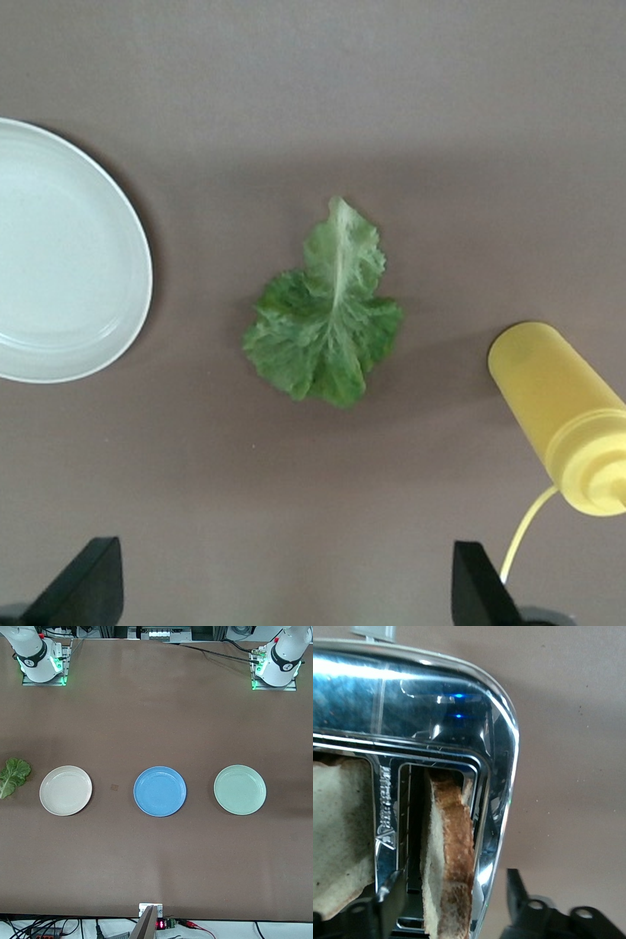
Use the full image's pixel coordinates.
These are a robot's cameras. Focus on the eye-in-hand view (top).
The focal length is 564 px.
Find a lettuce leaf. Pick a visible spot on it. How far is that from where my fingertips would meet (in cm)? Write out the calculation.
Where the fingertips would meet: at (293, 555), depth ≈ 16.4 cm
Lettuce leaf: at (327, 311), depth ≈ 43.8 cm
Ahead = object depth − fingertip depth = 43.8 − 16.4 = 27.4 cm
Right of the fingertips ≈ 0.9 cm
Down from the fingertips ≈ -9.0 cm
Distance = √(ahead² + right² + down²) = √(27.4² + 0.9² + (-9.0)²) = 28.9 cm
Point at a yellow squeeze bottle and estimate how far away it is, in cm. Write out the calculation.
Location: (574, 414)
Edges: (541, 460), (614, 391)
Apparent span = √((614 − 541)² + (460 − 391)²) = 100 px
Real span ≈ 6.4 cm
Depth = focal length × real span / apparent span = 564 × 6.4 / 100 = 36.1 cm
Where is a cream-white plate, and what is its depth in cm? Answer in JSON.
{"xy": [9, 247], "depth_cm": 42.1}
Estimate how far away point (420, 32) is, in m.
0.370
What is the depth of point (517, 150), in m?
0.404
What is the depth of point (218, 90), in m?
0.384
